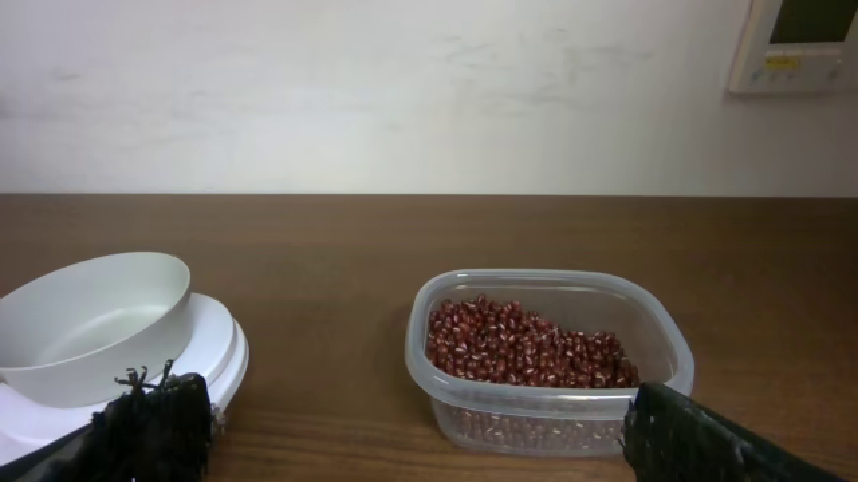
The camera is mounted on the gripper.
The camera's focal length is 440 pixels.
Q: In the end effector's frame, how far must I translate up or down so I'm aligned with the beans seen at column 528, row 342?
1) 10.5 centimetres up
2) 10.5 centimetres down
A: 2) 10.5 centimetres down
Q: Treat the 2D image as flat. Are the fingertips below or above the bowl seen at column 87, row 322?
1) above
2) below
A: 2) below
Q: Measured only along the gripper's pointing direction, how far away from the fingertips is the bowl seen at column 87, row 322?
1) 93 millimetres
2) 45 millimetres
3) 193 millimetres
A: 3) 193 millimetres
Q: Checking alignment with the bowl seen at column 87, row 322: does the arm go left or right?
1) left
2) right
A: 1) left
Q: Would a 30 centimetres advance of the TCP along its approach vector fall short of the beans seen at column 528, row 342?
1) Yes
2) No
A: 2) No
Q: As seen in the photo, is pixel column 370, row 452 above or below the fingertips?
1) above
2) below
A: 2) below
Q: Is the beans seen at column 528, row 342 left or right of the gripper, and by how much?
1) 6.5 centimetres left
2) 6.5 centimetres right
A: 2) 6.5 centimetres right
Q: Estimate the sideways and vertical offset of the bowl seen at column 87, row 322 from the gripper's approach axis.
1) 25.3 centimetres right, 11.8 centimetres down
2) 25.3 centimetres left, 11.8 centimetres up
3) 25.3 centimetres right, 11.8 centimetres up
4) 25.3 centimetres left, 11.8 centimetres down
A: 4) 25.3 centimetres left, 11.8 centimetres down
